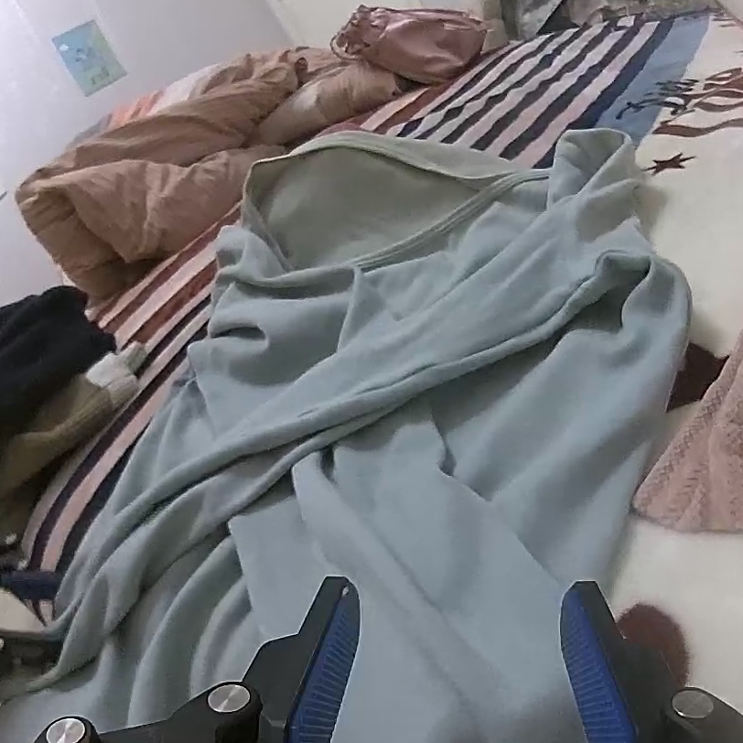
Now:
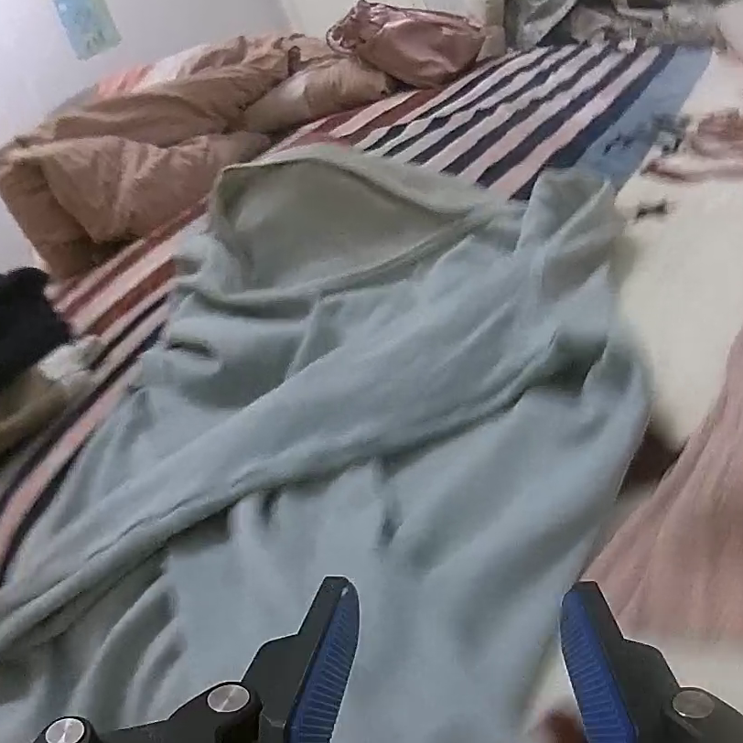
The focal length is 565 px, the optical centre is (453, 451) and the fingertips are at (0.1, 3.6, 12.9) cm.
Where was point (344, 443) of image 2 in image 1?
[397, 391]
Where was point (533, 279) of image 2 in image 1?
[569, 223]
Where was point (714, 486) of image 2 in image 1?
out of view
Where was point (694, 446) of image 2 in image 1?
[736, 352]
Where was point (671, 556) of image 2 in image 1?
[724, 455]
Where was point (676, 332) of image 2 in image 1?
[707, 263]
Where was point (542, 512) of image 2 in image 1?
[597, 426]
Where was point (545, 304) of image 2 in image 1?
[582, 243]
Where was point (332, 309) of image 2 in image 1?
[373, 281]
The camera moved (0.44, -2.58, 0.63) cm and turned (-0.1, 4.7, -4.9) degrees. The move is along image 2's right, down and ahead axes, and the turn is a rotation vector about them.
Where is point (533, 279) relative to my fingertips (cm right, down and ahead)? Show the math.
Same point in image 1: (569, 223)
Lens distortion: too large to triangulate
Depth: about 28.6 cm
Right of the camera: about 4.2 cm
Down from the camera: about -9.0 cm
Offset = (right, down, depth) - fingertips = (4.2, -9.0, 28.6) - (0.1, 3.6, 12.9) = (4.1, -12.6, 15.7) cm
Between the fingers? no
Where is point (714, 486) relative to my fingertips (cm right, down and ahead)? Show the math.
Same point in image 1: out of view, so can't triangulate
Depth: about 16.2 cm
Right of the camera: about 8.1 cm
Down from the camera: about 1.1 cm
Offset = (right, down, depth) - fingertips = (8.1, 1.1, 16.2) - (0.1, 3.6, 12.9) = (8.0, -2.5, 3.3) cm
Between the fingers? no
